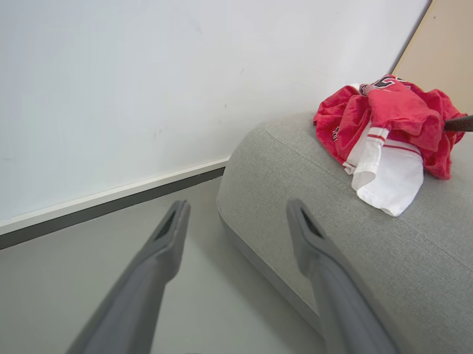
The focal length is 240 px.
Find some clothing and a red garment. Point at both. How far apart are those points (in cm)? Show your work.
Clothing: pixel (380, 124), depth ≈ 30.3 cm
Red garment: pixel (406, 112), depth ≈ 30.9 cm
Offset across the image ≈ 4.4 cm
Depth offset = 30.9 - 30.3 = 0.6 cm
Total distance = √(offset across the image² + depth offset²) = √(4.4² + 0.6²) = 4.4 cm
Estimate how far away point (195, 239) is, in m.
0.599
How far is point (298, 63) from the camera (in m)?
0.758
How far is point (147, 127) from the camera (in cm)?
52.9
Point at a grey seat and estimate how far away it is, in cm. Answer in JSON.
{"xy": [445, 259], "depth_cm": 28.8}
